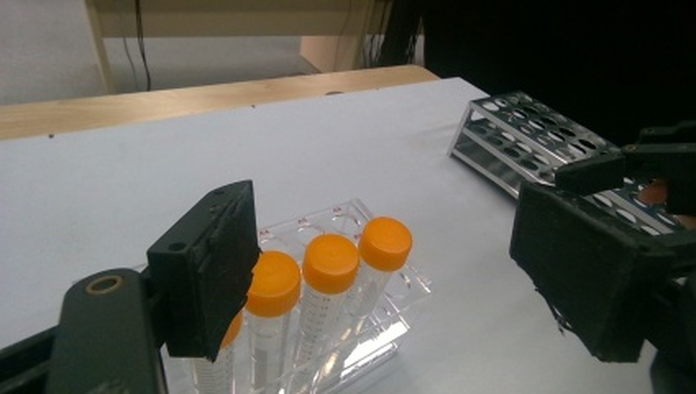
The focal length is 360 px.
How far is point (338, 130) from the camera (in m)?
0.430
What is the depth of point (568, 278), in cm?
7.9
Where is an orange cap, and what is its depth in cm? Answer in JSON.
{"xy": [274, 291], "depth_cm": 11.6}
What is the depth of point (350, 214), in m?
0.223
